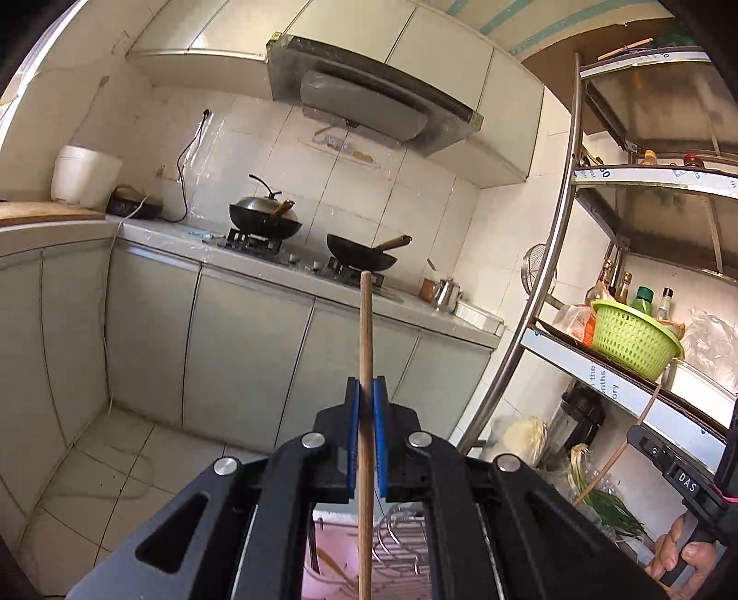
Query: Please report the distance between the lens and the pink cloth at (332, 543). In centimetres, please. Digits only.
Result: 21.7
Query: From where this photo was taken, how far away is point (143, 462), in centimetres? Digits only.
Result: 69.3
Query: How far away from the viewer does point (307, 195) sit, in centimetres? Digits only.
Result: 133.1
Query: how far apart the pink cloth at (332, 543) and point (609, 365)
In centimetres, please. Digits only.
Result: 48.2
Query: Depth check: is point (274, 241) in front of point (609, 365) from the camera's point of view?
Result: No.
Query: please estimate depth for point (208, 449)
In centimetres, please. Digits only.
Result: 93.7
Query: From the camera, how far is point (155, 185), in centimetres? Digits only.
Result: 108.6
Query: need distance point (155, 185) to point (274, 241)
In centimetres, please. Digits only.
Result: 81.7
